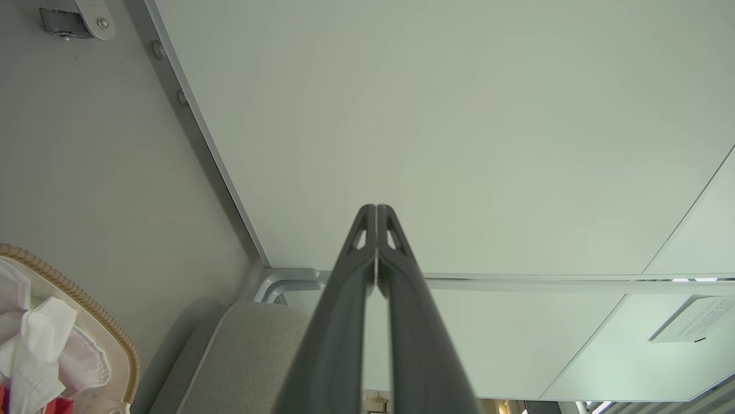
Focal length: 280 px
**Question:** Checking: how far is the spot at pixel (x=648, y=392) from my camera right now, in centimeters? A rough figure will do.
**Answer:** 108

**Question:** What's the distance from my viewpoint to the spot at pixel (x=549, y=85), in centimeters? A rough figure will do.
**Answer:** 48

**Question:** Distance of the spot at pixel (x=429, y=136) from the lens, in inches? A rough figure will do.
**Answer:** 23

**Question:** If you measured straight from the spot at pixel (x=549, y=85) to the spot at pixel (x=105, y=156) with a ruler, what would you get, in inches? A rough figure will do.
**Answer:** 31

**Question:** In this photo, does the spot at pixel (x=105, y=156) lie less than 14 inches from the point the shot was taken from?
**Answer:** No

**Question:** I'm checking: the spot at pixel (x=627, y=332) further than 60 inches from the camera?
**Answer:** No

